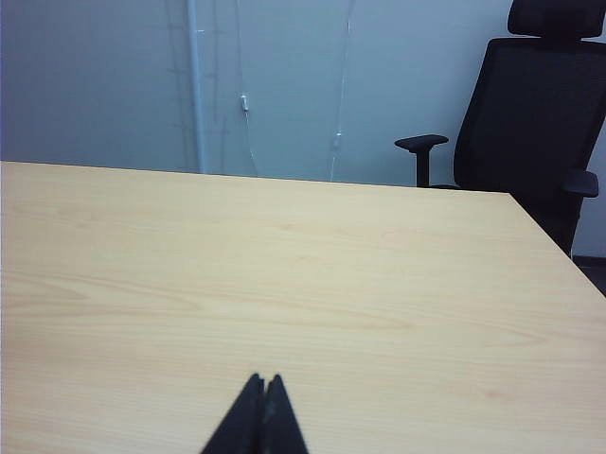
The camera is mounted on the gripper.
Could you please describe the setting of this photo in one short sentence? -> It looks like an indoor room, perhaps an office, with an empty table and a chair near a bluish wall or window blind.
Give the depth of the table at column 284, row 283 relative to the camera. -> around 0.453 m
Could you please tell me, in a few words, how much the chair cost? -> The photo can't tell me that.
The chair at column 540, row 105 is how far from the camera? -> around 1.523 m
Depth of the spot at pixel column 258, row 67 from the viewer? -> around 1.873 m
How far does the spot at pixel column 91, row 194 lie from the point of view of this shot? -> around 0.654 m
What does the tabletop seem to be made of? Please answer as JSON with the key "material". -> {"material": "light wood or wood-look laminate"}
